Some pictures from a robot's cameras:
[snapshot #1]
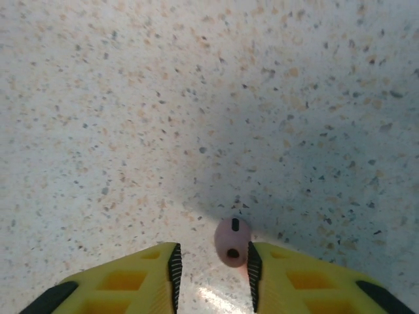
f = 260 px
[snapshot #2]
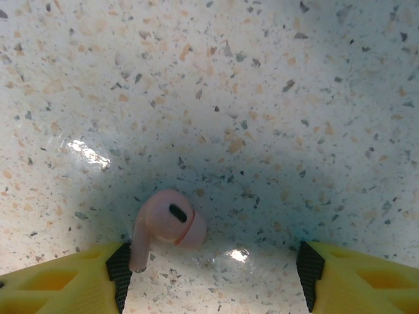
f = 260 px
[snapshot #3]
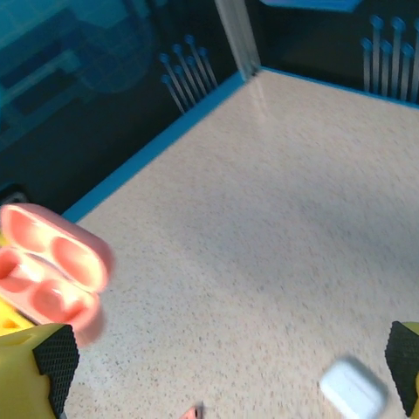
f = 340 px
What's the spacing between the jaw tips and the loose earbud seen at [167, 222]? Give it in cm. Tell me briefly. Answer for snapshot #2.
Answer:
Close to 2.6 centimetres.
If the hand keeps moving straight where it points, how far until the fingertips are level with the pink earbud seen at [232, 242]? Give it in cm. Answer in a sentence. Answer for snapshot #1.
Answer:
That'd be 0.8 centimetres.
